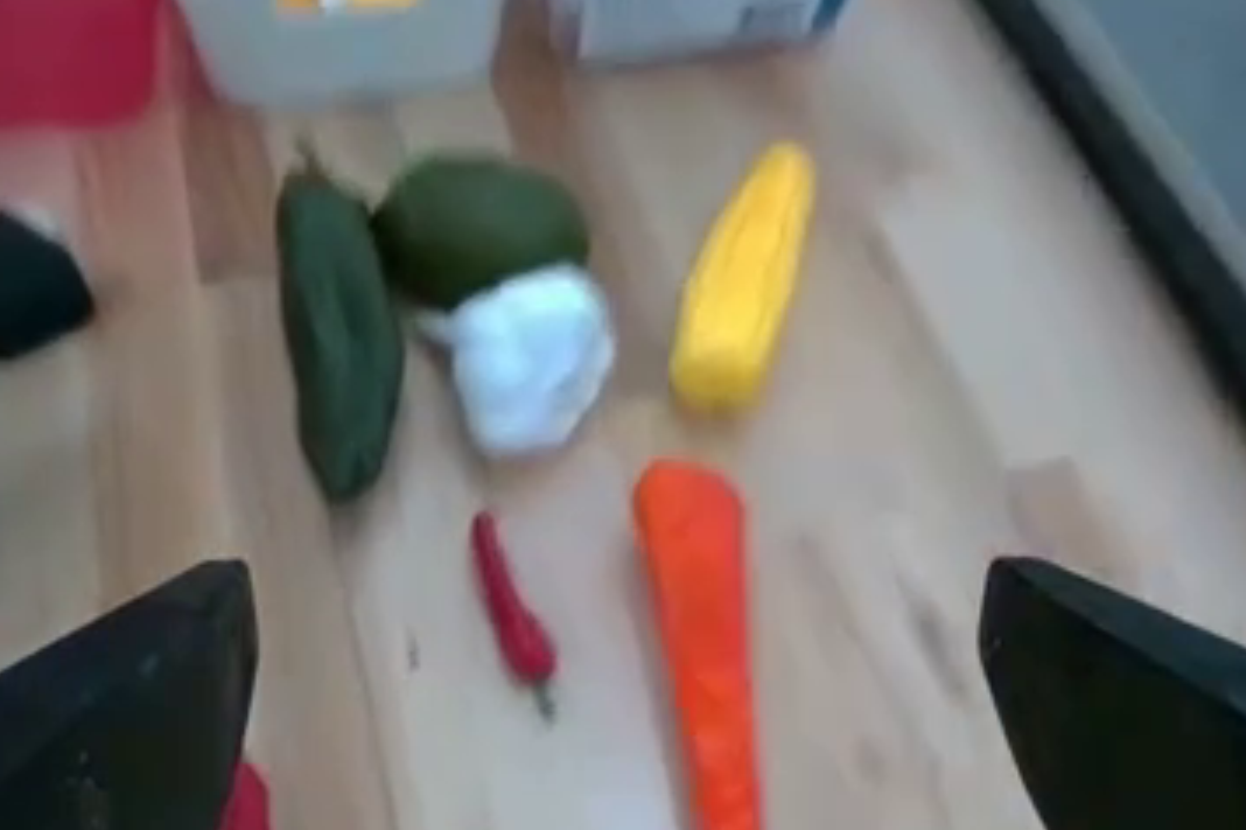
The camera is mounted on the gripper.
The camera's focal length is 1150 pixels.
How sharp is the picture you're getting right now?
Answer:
It's fairly blurry, with soft edges and little fine detail on the objects.
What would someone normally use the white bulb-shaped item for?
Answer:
It looks like a garlic bulb, which is normally used to flavour cooked food.
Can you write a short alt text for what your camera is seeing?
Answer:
Colourful vegetables, real or imitation, spread out on a wooden surface between two dark gripper fingers.
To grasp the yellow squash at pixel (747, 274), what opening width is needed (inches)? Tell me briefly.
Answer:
Best guess: 1.4 inches.
